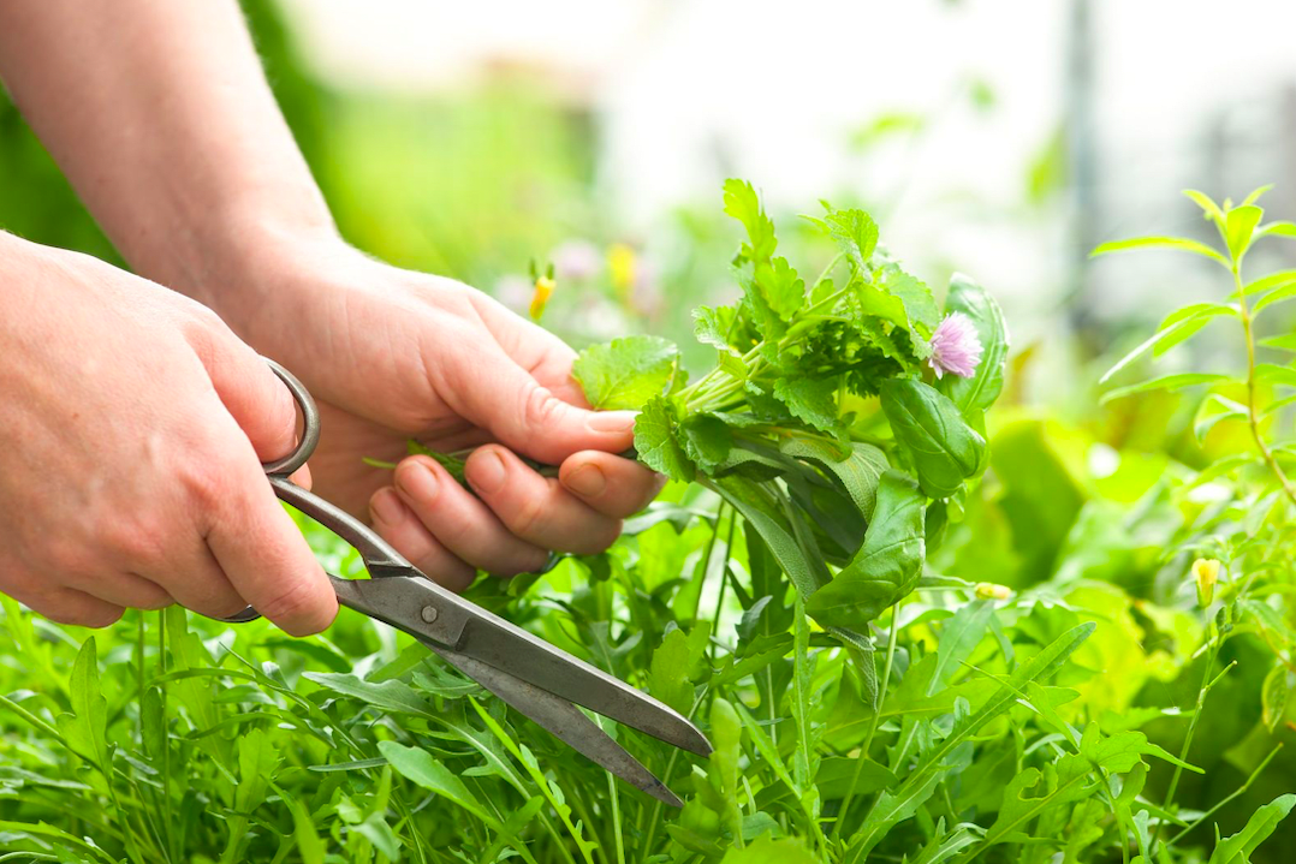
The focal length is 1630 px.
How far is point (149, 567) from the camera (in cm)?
47.7
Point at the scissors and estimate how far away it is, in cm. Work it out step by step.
Position in the image: (482, 636)
Edge pixels: (265, 465), (681, 803)
Apparent size = √((681 - 265)² + (803 - 465)²) = 536 px
Real size ≈ 16.5 cm
Depth = focal length · real size / apparent size = 1630 · 16.5 / 536 = 50.2 cm
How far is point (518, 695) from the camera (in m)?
0.502
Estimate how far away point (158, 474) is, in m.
0.465
